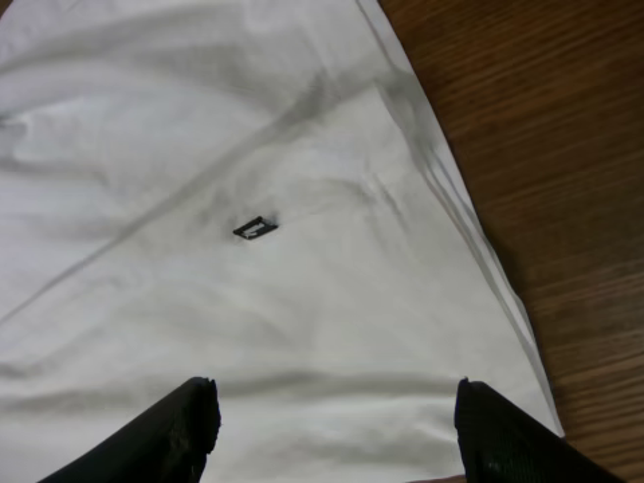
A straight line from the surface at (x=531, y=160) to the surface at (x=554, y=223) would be 0.029 metres long.
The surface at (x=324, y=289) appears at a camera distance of 0.216 metres.
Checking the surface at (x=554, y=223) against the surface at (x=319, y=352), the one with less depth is the surface at (x=554, y=223).
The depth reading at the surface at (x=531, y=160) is 0.183 metres.
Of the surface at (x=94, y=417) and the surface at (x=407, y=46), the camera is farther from the surface at (x=94, y=417).
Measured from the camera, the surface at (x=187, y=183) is 0.222 metres away.
